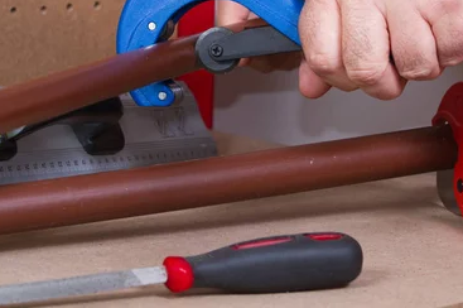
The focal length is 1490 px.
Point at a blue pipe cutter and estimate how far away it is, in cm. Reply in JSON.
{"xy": [271, 8], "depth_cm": 80.6}
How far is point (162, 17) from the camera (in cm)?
81.5
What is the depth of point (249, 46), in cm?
80.3
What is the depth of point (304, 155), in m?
0.822
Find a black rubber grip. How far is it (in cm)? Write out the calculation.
Location: (280, 264)
Endpoints: (192, 272), (362, 256)
Apparent size = sqrt((362 - 192)**2 + (272 - 256)**2) = 171 px
Real size ~ 8.0 cm
Distance from the camera = focal length * real size / apparent size = 1490 * 8.0 / 171 = 69.7 cm
